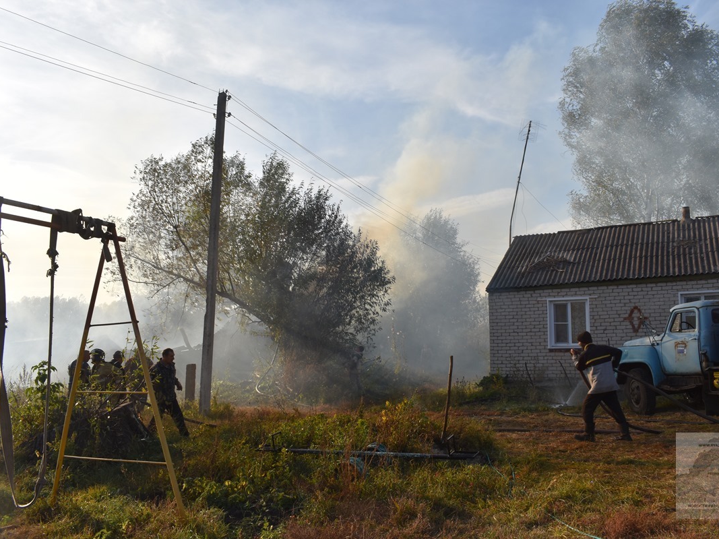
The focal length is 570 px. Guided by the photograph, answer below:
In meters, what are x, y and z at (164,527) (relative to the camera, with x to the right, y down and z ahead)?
(-1.76, 2.34, 5.17)

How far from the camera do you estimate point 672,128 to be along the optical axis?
28926 mm

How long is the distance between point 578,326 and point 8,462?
14.9 metres

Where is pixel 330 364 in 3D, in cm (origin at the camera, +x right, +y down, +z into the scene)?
(-97, 317, 1894)

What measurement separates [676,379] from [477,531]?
8085 millimetres

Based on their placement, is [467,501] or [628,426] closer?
[467,501]

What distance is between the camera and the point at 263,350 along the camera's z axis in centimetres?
2415

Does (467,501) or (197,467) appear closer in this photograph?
(467,501)

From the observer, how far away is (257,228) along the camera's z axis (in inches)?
734

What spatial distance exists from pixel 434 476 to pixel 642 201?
2868 centimetres

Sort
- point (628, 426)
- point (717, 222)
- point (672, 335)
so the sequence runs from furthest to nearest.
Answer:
1. point (717, 222)
2. point (672, 335)
3. point (628, 426)

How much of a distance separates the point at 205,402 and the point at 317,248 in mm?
7757

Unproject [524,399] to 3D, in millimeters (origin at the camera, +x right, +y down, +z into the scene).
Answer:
(4356, 3424, 14800)

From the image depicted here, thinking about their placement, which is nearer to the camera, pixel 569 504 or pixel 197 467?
pixel 569 504

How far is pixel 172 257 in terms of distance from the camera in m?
18.9

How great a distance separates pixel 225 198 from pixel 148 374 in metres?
14.1

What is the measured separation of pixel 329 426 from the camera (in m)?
8.38

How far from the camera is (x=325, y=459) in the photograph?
674 cm

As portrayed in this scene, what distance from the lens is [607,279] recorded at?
50.1ft

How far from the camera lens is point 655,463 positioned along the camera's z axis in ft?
22.4

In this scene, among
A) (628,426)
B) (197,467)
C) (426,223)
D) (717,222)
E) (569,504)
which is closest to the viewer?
(569,504)

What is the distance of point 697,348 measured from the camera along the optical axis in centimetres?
1054

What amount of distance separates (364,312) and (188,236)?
6.41 m
